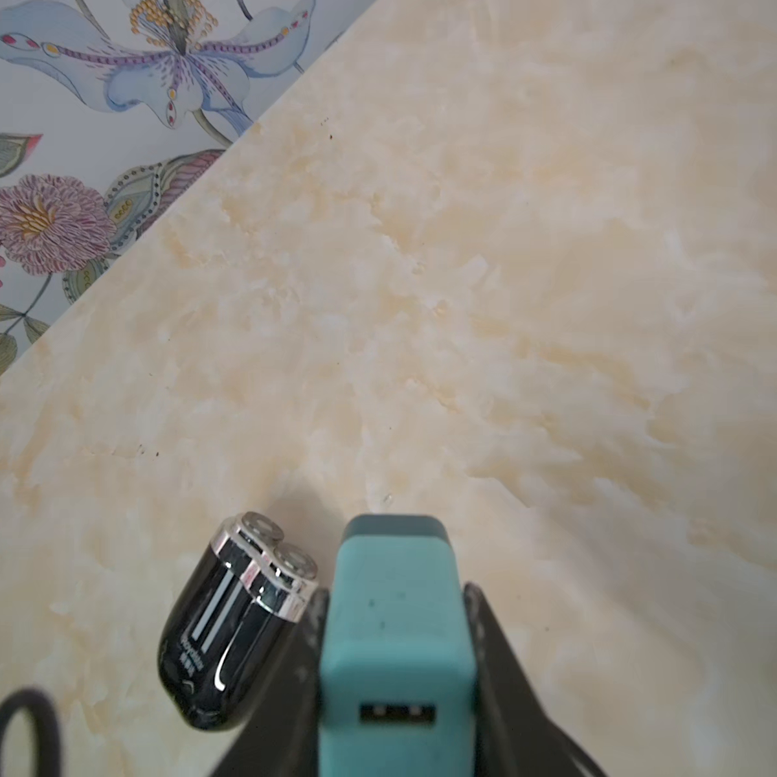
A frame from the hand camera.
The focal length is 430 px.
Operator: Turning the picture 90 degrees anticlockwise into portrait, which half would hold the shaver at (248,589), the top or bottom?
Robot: bottom
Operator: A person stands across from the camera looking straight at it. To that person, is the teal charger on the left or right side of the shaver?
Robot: left
